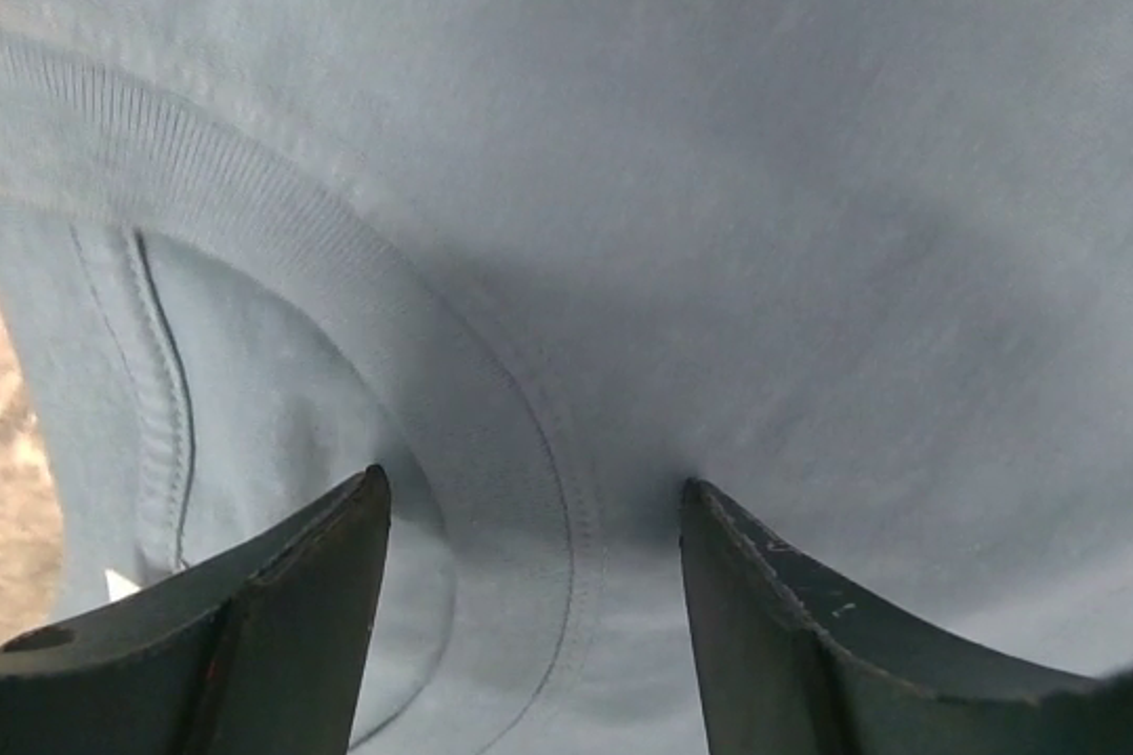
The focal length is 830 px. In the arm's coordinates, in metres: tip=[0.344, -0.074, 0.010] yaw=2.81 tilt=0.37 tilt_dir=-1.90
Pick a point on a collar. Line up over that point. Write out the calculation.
Collar: at (495, 392)
Going straight down, the gripper lands at: (532, 493)
Offset right in the picture ~ -0.006 m
Offset up in the picture ~ 0.020 m
Picture right, in the arm's axes = (cos(yaw), sin(yaw)) = (cos(2.81), sin(2.81)) = (-0.946, 0.326)
Picture up, in the arm's axes = (-sin(yaw), cos(yaw)) = (-0.326, -0.946)
Move = offset right * picture right + offset up * picture up = -0.006 * (-0.946, 0.326) + 0.020 * (-0.326, -0.946) = (-0.001, -0.021) m
Target = tip + move = (0.344, -0.074) + (-0.001, -0.021) = (0.343, -0.095) m
Length of the move = sqrt((-0.001)**2 + (-0.021)**2) = 0.021 m
Already lined up (within 0.02 m)? 0.021 >= 0.02, so no
